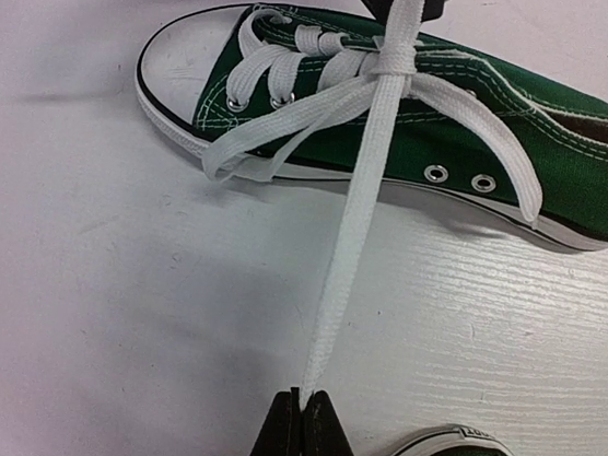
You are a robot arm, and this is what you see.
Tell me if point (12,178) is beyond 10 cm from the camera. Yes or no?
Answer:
Yes.
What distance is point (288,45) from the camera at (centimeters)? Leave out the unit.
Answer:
13.8
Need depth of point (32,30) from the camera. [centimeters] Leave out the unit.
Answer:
25.7
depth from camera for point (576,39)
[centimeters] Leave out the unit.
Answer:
15.9
